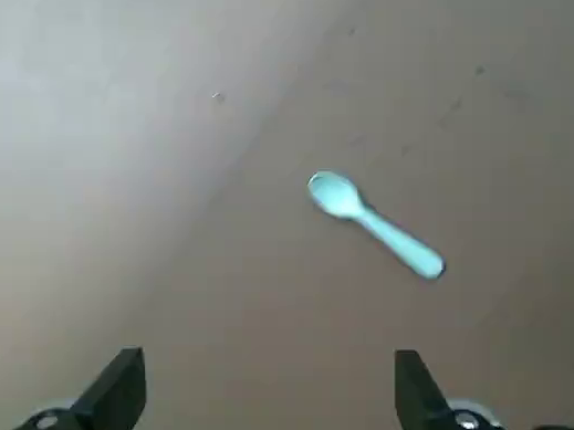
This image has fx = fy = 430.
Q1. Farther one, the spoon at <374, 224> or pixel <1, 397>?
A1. pixel <1, 397>

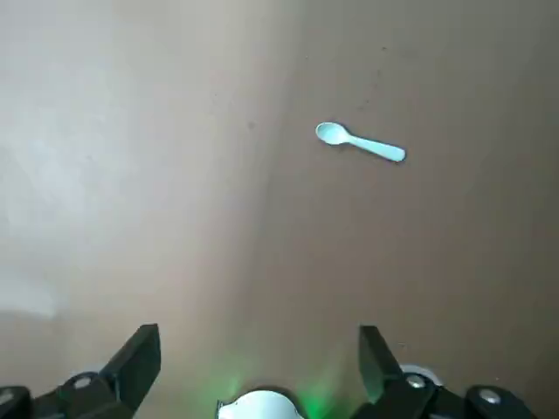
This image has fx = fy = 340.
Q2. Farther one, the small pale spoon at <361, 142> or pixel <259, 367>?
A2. pixel <259, 367>

